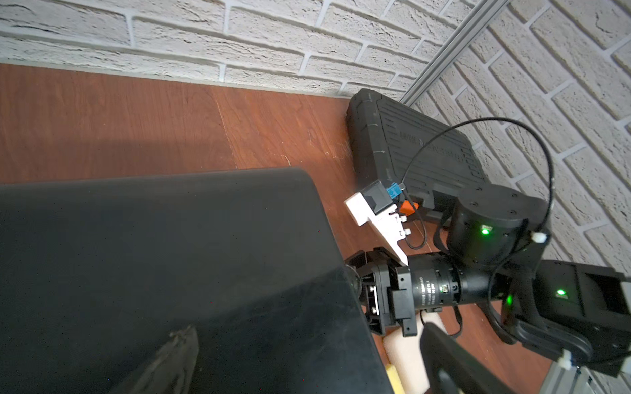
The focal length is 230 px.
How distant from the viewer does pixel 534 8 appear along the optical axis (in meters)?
0.51

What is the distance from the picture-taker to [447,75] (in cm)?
66.4

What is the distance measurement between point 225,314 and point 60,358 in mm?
58

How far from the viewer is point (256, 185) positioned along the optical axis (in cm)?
15.0

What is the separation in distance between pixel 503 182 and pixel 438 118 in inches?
9.66

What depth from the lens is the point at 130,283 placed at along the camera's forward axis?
0.10 metres

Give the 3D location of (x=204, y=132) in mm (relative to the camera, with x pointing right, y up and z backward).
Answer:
(-181, 97, -364)

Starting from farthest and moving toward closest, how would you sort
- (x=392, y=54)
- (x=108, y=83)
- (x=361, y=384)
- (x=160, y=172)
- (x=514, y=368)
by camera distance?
(x=392, y=54), (x=514, y=368), (x=108, y=83), (x=160, y=172), (x=361, y=384)

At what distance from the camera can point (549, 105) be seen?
508 mm

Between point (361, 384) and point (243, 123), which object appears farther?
point (243, 123)

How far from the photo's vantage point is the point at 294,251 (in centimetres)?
13.9

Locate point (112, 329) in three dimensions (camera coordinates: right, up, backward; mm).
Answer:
(-83, -50, -89)

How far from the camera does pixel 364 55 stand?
548mm

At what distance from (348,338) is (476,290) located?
207 mm

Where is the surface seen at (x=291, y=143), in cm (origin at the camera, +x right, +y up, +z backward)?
(-4.7, 9.7, -44.0)

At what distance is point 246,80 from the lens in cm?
47.4

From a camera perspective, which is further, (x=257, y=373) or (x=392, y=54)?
(x=392, y=54)

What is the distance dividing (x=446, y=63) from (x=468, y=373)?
76.8cm

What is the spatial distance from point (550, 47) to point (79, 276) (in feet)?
2.60

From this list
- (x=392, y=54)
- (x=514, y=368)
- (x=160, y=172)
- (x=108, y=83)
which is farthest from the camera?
(x=392, y=54)

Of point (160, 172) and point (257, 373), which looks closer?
point (257, 373)

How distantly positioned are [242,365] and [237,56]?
471 millimetres

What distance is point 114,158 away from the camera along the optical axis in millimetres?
289
